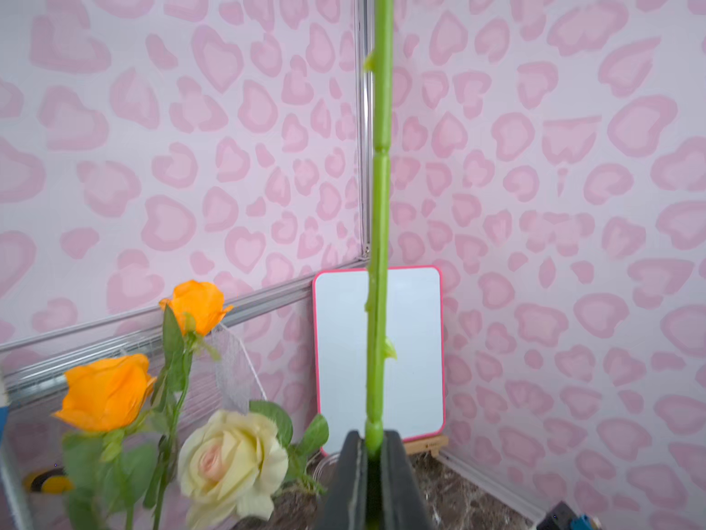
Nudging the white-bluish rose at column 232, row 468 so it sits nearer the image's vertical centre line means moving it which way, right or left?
right

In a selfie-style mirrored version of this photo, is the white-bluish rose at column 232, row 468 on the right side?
yes

